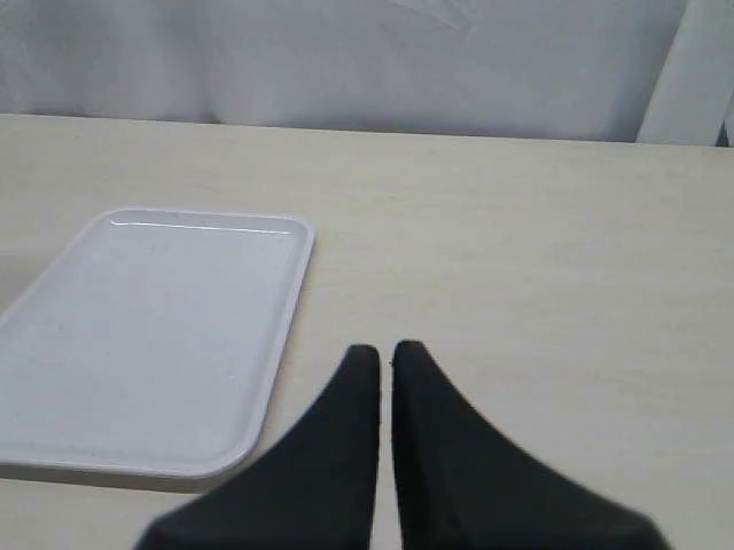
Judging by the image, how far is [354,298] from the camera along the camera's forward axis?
1.446 feet

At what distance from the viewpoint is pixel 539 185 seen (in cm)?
60.4

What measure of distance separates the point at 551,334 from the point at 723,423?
4.54 inches

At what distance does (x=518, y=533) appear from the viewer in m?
0.052

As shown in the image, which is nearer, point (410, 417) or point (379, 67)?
point (410, 417)

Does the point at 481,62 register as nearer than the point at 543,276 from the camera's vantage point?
No

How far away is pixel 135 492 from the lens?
12.09 inches

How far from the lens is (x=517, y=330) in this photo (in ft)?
1.364

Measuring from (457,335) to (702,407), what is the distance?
0.160 metres

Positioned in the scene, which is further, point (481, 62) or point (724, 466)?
point (481, 62)

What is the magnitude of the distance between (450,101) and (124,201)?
1.294ft

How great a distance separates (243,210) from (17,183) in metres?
0.237

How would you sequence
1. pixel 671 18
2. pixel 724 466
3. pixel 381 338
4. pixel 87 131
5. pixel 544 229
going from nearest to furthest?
1. pixel 724 466
2. pixel 381 338
3. pixel 544 229
4. pixel 671 18
5. pixel 87 131

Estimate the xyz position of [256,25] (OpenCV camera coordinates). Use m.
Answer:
(-0.126, -0.262, 0.658)

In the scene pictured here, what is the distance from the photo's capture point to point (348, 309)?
429mm

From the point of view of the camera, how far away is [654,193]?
59.4 centimetres

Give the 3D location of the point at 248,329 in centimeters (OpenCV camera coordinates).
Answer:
(-8.4, 5.6, 40.7)

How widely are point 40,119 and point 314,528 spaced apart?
79.1 cm

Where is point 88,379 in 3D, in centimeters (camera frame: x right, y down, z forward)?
(-17.7, 8.2, 36.6)

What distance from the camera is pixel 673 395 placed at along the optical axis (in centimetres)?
37.1

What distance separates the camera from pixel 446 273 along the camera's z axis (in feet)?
1.543

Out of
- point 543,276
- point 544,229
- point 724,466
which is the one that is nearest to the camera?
point 724,466

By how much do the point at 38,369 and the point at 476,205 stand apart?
39.6cm
